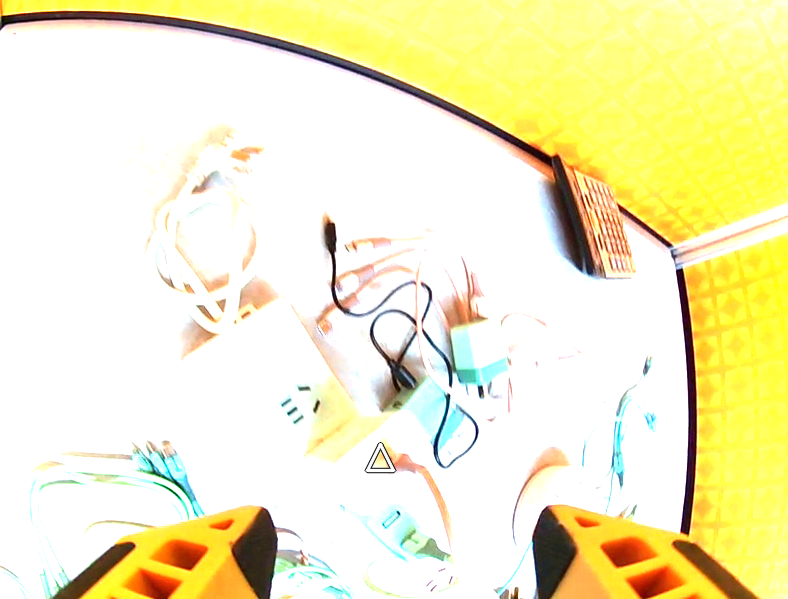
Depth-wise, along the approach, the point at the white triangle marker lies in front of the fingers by 8.6 cm.
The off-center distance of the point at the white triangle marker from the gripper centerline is 1.0 cm left.
